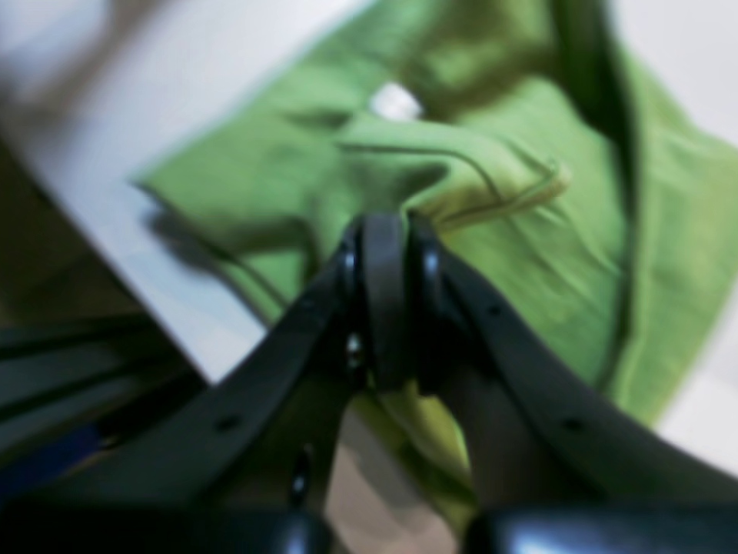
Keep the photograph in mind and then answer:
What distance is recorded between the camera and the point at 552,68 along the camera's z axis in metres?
0.174

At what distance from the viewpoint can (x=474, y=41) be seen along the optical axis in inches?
6.53

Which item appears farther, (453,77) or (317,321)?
(453,77)

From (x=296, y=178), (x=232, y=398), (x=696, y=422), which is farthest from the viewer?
(x=696, y=422)

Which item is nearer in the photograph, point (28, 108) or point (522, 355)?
point (522, 355)

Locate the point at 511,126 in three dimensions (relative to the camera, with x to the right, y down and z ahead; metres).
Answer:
(0.060, -0.063, 0.172)

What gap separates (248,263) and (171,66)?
9.1cm

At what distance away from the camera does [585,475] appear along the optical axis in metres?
0.046

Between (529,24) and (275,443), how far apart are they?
0.181 meters

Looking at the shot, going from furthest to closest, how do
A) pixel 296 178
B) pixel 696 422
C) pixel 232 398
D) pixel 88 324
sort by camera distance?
pixel 88 324 → pixel 696 422 → pixel 296 178 → pixel 232 398

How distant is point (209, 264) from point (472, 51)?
140 mm

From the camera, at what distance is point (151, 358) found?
33.6cm

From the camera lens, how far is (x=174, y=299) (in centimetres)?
18.5

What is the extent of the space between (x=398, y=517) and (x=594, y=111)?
0.200 meters

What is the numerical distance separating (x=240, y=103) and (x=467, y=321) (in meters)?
0.153

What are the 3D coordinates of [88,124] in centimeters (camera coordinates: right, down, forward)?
(-11.5, -6.3, 18.3)

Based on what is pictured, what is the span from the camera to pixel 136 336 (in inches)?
13.41

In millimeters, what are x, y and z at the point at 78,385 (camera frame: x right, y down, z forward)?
(-165, 62, 253)

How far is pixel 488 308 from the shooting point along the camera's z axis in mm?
82

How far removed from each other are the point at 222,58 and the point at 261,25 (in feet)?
0.074

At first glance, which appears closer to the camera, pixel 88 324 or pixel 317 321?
pixel 317 321

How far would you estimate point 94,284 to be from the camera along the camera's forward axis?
84.0 centimetres

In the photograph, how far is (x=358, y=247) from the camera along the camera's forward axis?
0.331ft
